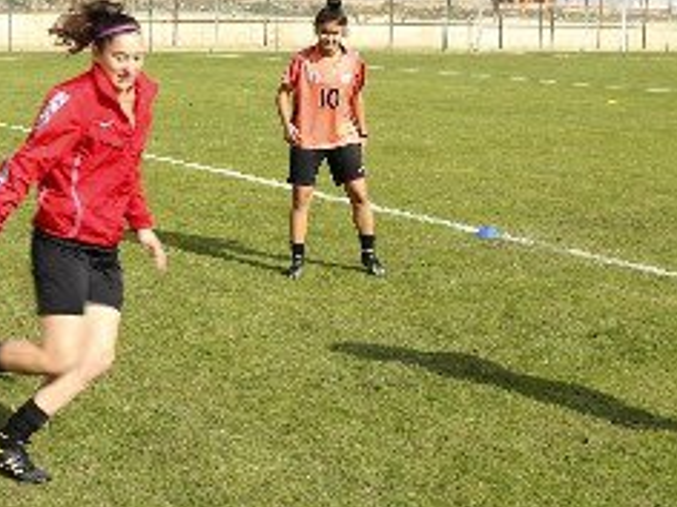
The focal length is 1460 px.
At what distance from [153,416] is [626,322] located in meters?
3.71

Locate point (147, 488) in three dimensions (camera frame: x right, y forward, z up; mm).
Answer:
(-826, 6261, -1020)

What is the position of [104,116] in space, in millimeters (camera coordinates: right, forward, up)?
(-1026, 6375, 605)

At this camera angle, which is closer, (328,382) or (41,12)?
(328,382)

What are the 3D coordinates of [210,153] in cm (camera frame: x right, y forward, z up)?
(-167, 1904, 131)

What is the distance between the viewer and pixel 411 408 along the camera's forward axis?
7.60 meters

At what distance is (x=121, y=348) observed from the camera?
8.63 meters

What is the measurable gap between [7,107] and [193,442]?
761 inches

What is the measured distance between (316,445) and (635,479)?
1.45 metres

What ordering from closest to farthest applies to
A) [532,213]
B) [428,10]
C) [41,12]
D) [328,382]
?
1. [328,382]
2. [532,213]
3. [41,12]
4. [428,10]

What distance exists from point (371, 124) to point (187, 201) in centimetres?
898

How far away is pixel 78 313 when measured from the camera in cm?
642

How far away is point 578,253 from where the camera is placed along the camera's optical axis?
479 inches

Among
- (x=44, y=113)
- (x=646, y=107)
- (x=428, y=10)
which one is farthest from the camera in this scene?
(x=428, y=10)

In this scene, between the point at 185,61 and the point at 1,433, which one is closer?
the point at 1,433

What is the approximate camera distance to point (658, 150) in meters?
20.5

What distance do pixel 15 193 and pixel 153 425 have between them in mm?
1533

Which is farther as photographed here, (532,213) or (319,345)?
(532,213)

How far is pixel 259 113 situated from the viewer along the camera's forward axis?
81.9 ft

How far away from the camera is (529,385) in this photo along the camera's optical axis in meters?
8.09

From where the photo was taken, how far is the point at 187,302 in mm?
10042

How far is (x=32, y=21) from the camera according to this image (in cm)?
4852

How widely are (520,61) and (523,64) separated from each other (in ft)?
6.60
